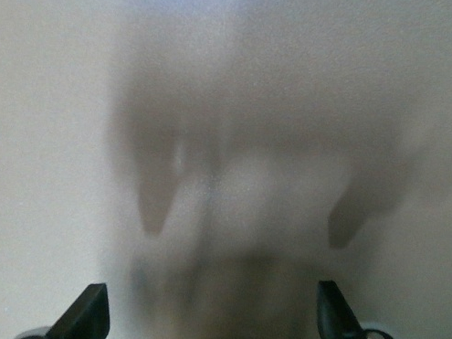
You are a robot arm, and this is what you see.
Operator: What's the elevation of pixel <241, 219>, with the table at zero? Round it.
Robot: It's 0 centimeters up.
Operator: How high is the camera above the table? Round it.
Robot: The camera is at 15 centimeters.
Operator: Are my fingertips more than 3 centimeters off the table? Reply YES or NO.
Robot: NO.
